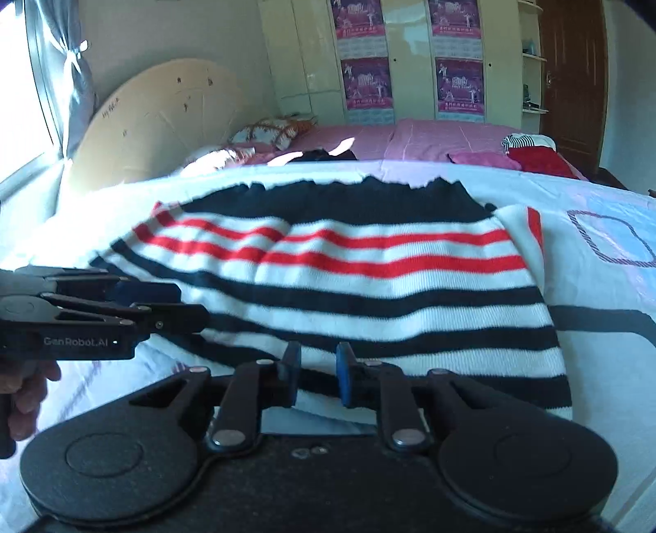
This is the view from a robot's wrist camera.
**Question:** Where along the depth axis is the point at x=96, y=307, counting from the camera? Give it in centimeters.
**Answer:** Roughly 13.1 cm.

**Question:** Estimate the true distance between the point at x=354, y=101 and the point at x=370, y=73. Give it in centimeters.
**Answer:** It's about 28.5 cm.

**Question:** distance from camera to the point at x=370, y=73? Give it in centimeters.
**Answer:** Around 199.8 cm.

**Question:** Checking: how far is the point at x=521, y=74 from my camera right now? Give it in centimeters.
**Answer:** Around 159.7 cm.

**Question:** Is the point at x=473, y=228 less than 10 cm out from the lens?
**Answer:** no

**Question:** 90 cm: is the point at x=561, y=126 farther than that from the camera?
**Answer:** yes

